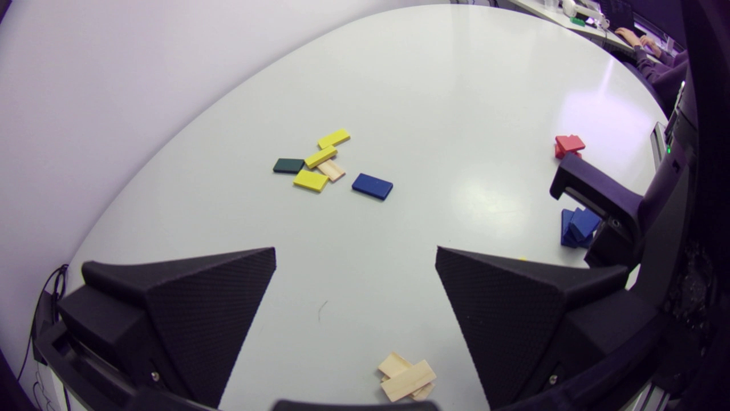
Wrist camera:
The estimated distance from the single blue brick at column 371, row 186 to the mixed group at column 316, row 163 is 0.082 metres.
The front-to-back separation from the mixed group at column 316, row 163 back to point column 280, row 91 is 0.171 metres.
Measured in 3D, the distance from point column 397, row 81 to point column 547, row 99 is 0.267 metres.
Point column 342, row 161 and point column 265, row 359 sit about 0.244 metres from each other.
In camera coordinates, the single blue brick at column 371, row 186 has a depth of 0.283 metres.
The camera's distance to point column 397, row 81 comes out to 0.421 metres.
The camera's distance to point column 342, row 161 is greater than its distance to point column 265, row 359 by 0.135 metres.
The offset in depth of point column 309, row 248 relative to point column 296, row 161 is -0.077 metres.
